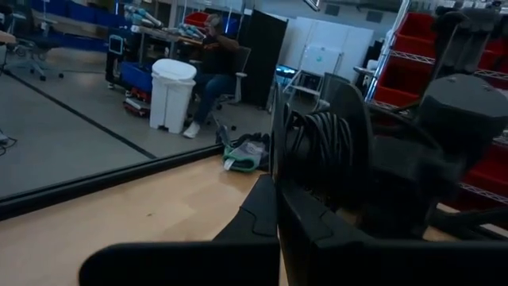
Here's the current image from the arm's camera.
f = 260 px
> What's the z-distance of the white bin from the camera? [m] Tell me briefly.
It's 2.6 m away.
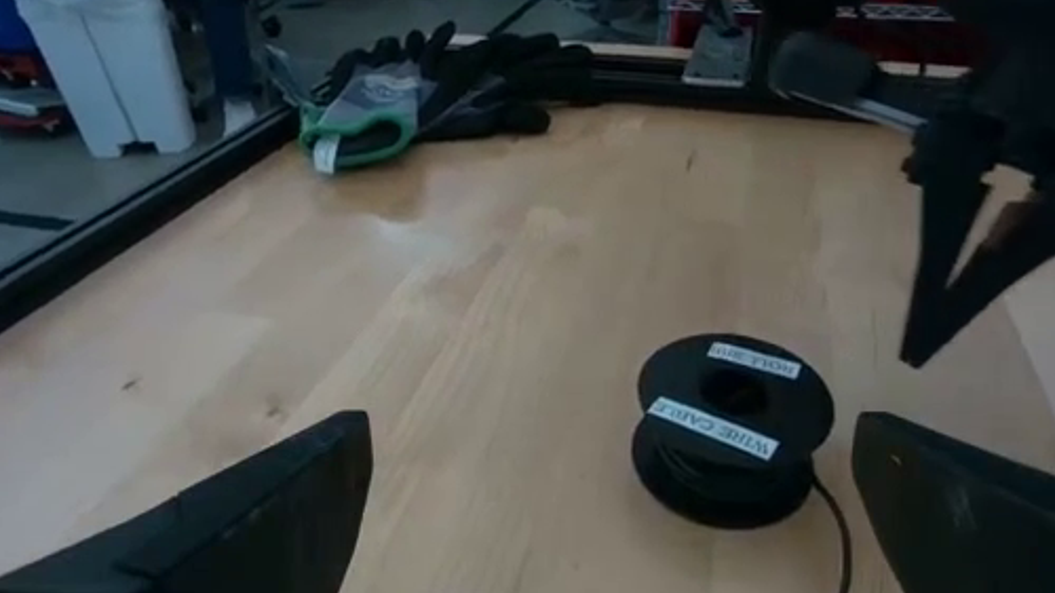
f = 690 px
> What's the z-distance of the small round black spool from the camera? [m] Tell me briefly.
It's 0.2 m away.
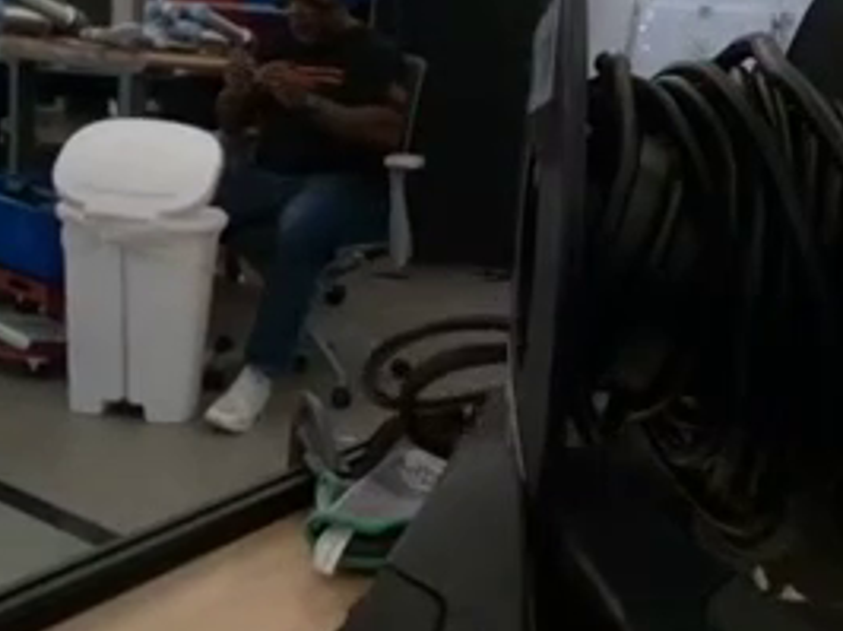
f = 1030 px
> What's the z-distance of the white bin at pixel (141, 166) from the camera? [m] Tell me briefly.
It's 2.7 m away.
